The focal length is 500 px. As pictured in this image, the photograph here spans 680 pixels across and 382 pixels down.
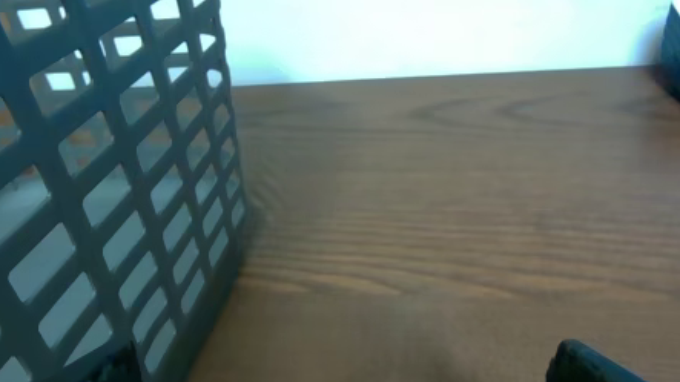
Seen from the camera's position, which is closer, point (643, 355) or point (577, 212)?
point (643, 355)

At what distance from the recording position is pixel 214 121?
0.273m

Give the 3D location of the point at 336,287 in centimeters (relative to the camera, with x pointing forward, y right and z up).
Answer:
(32.5, -0.2, -6.3)

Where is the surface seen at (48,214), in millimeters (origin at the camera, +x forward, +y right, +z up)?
(158, -93, -7)

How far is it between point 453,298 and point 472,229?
67mm

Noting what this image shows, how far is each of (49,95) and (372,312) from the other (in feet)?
0.694

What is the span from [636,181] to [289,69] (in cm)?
39.2

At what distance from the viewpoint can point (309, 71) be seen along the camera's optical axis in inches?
23.67

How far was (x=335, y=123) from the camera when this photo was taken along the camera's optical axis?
0.512 m

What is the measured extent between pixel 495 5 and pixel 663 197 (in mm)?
269

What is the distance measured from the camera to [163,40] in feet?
0.707

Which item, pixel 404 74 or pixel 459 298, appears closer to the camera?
pixel 459 298

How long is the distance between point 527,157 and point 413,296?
0.599 feet

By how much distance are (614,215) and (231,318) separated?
27.3cm

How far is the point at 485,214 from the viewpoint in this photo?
368 mm

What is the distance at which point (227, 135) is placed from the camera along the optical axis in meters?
0.293

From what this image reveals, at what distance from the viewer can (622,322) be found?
0.280 meters

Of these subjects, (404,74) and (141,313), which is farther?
(404,74)

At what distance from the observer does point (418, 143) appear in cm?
45.8

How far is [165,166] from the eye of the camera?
223mm

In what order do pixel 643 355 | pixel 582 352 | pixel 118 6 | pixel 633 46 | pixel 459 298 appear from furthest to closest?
1. pixel 633 46
2. pixel 459 298
3. pixel 643 355
4. pixel 118 6
5. pixel 582 352

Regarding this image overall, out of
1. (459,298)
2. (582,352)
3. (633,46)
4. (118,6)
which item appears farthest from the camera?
(633,46)

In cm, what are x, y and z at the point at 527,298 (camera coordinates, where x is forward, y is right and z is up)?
(30.1, 11.3, -6.5)
